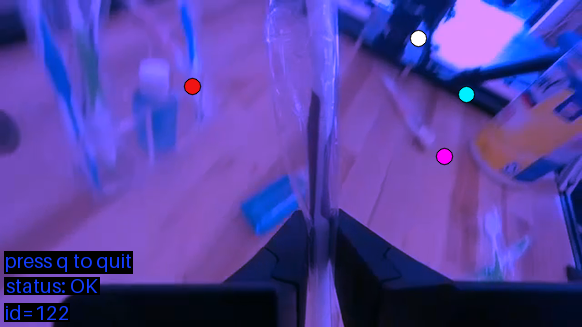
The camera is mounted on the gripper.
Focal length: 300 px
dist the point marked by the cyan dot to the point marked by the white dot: 14 centimetres.
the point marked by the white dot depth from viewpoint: 55 centimetres.
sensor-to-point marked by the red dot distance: 37 centimetres.
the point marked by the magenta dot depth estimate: 45 centimetres.
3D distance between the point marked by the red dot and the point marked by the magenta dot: 38 centimetres.
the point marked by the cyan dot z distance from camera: 56 centimetres.
